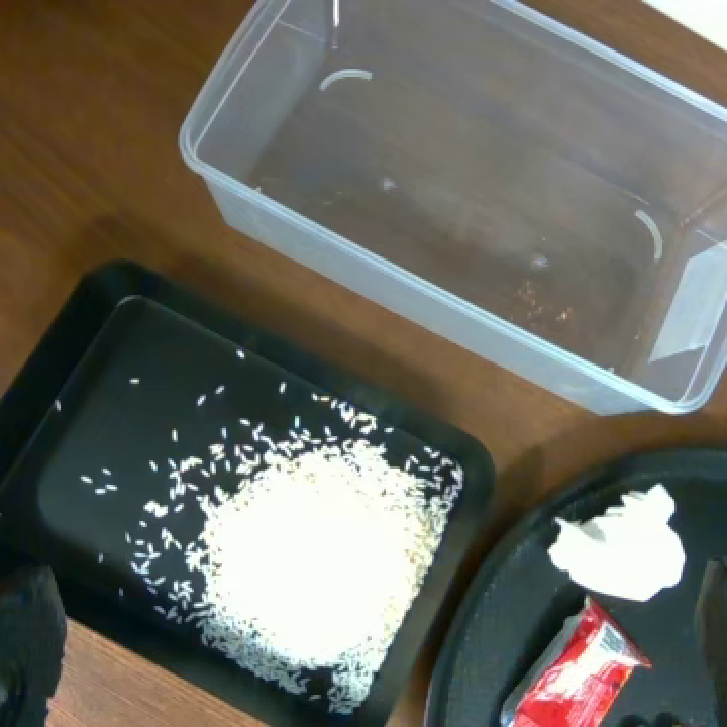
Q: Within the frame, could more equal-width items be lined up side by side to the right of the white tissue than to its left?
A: no
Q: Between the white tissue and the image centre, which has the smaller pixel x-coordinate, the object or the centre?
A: the centre
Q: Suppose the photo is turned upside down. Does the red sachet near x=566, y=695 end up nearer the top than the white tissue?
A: yes
